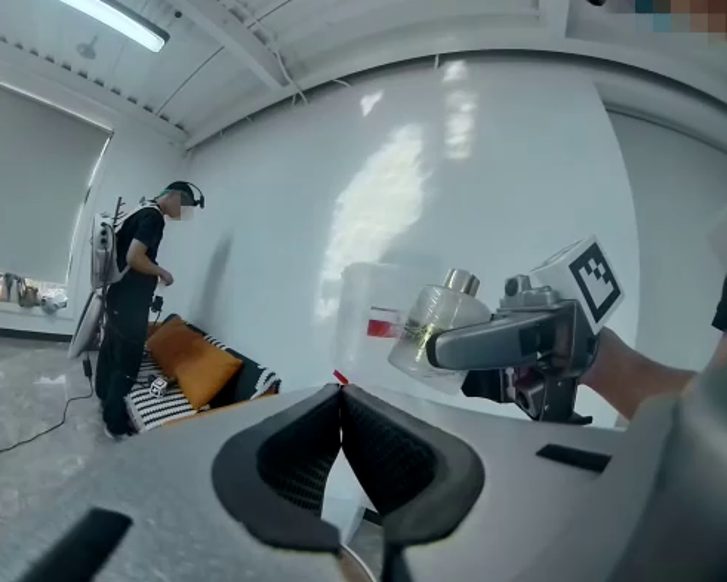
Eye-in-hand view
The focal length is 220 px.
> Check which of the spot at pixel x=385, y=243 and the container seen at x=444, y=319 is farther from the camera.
The spot at pixel x=385, y=243
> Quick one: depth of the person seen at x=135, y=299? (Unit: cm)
89.0 centimeters
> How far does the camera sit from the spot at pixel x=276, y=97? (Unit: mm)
1384 millimeters
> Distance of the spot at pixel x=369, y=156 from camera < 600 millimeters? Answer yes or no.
No
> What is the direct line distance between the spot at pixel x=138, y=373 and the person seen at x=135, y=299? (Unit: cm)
51.1 centimeters
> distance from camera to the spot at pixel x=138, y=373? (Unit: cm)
96.6 centimeters
